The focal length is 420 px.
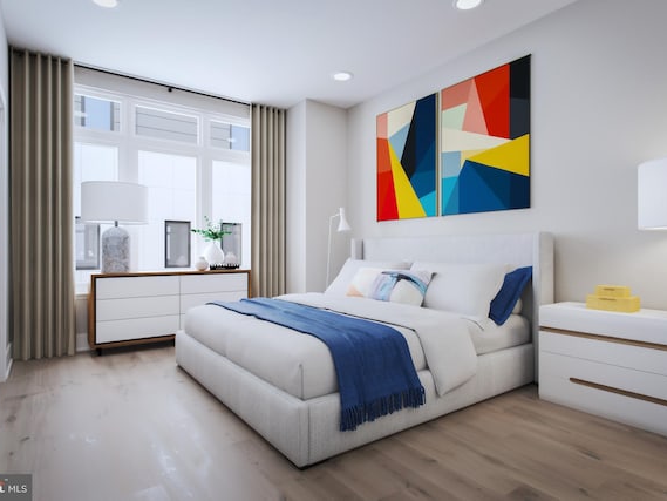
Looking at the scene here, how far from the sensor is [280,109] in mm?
4966

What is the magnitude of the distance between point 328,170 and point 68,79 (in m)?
2.63

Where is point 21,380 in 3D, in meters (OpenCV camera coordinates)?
(-2.21, 0.92, 2.91)

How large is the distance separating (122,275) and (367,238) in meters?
2.45

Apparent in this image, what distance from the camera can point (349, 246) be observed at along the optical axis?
4.96 m

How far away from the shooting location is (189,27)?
313 centimetres

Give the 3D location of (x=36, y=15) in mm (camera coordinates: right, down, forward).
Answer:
(-2134, -1687, 2965)

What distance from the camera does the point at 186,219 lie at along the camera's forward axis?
4.61 meters

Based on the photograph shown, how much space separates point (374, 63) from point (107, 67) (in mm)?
2496

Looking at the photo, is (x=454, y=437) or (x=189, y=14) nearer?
(x=454, y=437)

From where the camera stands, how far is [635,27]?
8.50 feet

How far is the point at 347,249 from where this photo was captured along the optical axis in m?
4.96

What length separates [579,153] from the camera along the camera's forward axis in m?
2.86

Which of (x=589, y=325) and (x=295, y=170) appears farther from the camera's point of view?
(x=295, y=170)

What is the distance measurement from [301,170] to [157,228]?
1681 millimetres

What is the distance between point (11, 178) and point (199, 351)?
227cm

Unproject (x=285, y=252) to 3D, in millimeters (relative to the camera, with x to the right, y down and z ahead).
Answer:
(-574, 28, 4963)

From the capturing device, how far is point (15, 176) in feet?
11.3

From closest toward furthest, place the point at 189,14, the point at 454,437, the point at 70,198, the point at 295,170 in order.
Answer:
the point at 454,437 → the point at 189,14 → the point at 70,198 → the point at 295,170

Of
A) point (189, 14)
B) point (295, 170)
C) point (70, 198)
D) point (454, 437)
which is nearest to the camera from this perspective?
point (454, 437)

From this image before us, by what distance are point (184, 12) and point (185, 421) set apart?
106 inches

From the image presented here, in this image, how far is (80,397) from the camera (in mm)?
2617

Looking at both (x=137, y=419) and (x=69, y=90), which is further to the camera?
(x=69, y=90)
